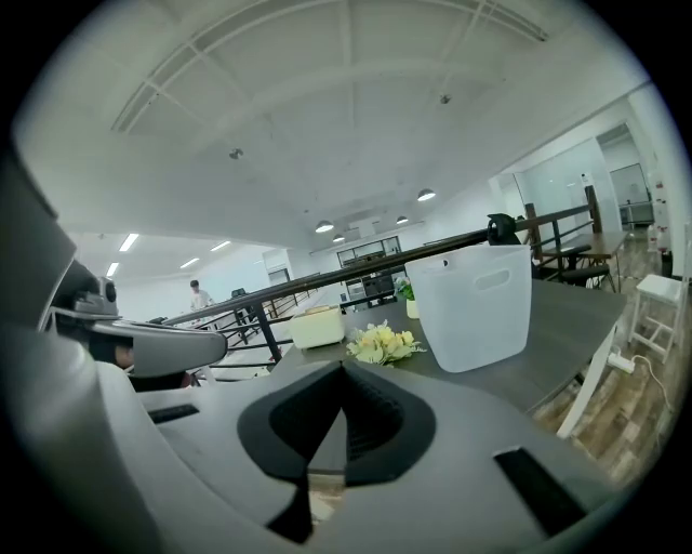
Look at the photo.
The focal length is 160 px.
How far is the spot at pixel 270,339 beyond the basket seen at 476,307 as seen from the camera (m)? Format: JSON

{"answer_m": 0.866}

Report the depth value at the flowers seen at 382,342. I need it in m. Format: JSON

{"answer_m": 0.383}

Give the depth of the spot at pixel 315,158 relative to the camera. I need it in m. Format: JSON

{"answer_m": 2.974}

